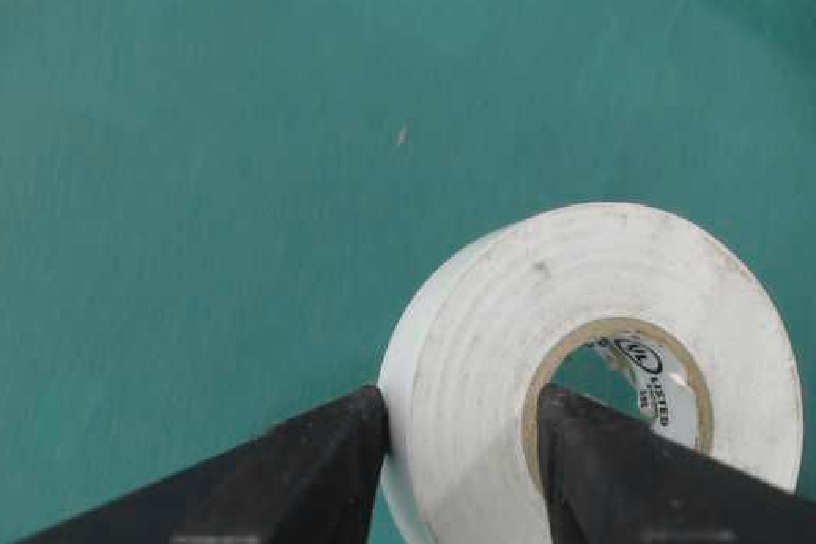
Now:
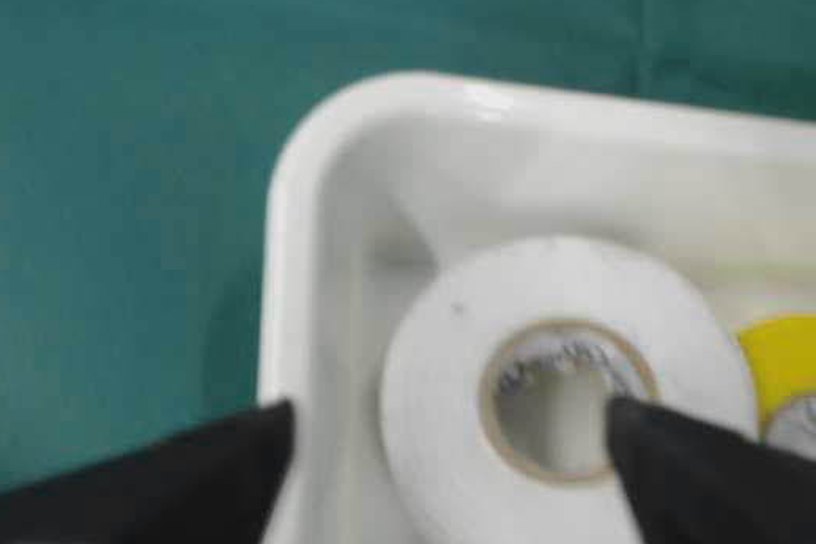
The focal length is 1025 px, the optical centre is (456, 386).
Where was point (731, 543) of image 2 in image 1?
on the gripper
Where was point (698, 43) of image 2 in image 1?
out of view
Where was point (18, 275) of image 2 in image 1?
out of view
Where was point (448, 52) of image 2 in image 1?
out of view
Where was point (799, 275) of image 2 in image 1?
out of view
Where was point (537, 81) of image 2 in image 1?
out of view
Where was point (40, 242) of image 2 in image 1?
out of view
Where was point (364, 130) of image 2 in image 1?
out of view
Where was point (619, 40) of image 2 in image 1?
out of view
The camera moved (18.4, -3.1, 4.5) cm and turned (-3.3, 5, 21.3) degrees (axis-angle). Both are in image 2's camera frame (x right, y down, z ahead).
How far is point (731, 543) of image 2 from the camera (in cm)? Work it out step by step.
In image 1: it moves with the camera, so can't triangulate
Depth by eye: about 10.4 cm
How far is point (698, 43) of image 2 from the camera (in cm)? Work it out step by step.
In image 1: out of view, so can't triangulate
Depth by eye: about 27.5 cm
